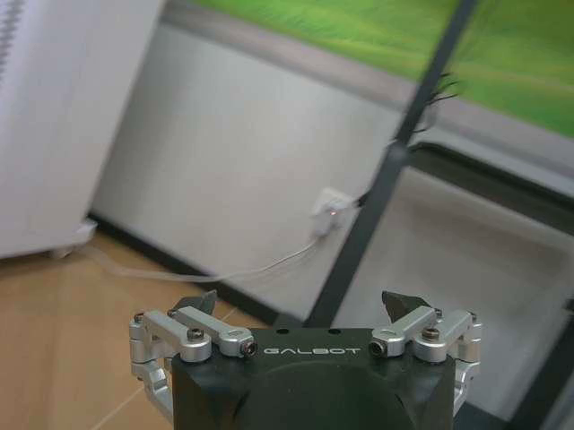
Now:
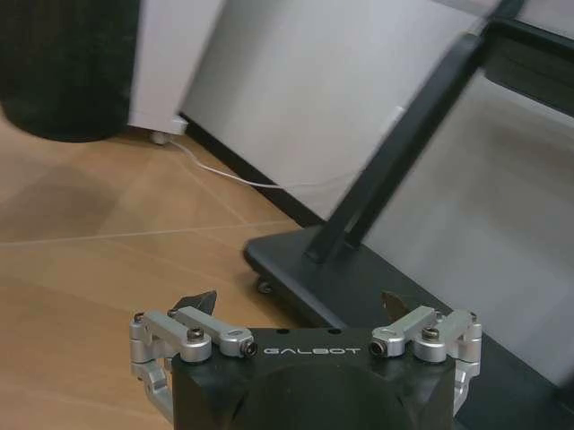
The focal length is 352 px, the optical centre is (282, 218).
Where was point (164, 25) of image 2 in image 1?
[70, 135]
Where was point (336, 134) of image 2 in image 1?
[272, 219]
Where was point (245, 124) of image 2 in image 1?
[164, 213]
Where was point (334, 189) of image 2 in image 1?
[278, 273]
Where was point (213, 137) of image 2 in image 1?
[125, 229]
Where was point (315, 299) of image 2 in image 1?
out of view
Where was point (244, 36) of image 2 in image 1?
[148, 118]
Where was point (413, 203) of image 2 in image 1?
[358, 279]
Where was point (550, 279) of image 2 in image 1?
[482, 329]
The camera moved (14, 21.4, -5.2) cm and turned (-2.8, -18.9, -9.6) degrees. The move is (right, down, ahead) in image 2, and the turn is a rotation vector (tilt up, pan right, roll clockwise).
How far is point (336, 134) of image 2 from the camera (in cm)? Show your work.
Same point in image 1: (272, 219)
Lens distortion: small
Corrected for the turn = (272, 219) rotated by (2.8, 18.9, 9.6) degrees = (392, 210)
Shift in y = 210 - 134 = 76 px
Pixels from centre = 210 - 218 = -8 px
Depth = (focal length * move down - pixels from centre * move ahead) / shift = (352 * 21.4 - (-8) * (-5.2)) / 76 = (7532.8 - 41.6) / 76 = 7491.2 / 76 = 98.6 cm
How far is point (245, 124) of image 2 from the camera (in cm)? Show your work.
Same point in image 1: (164, 213)
Lens distortion: small
Corrected for the turn = (164, 213) rotated by (2.8, 18.9, 9.6) degrees = (287, 187)
Shift in y = 187 - 124 = 63 px
Pixels from centre = 187 - 218 = -31 px
Depth = (focal length * move down - pixels from centre * move ahead) / shift = (352 * 21.4 - (-31) * (-5.2)) / 63 = (7532.8 - 161.2) / 63 = 7371.6 / 63 = 117.0 cm
